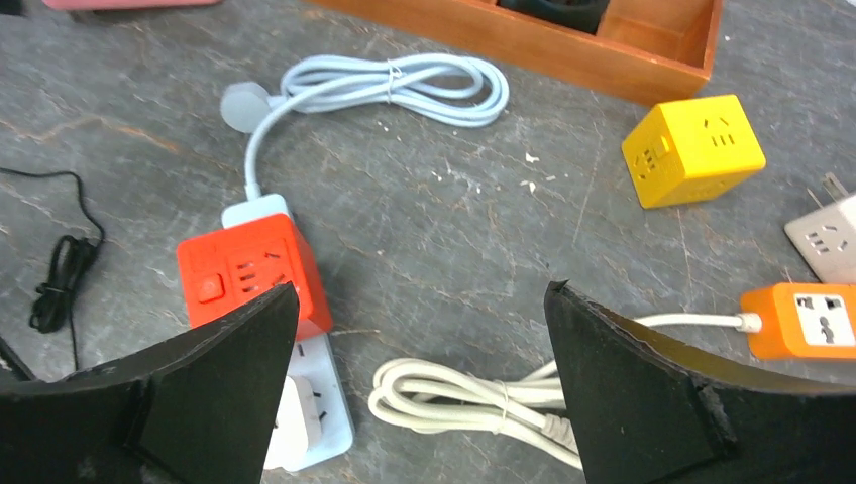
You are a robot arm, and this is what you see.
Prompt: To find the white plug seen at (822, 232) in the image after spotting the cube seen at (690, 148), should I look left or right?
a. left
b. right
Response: b.

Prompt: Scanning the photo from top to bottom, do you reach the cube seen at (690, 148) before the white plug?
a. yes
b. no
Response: a.

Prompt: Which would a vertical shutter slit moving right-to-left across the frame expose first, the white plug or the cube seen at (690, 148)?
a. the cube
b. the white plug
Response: b.

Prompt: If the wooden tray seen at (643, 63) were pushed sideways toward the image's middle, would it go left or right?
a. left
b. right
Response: a.

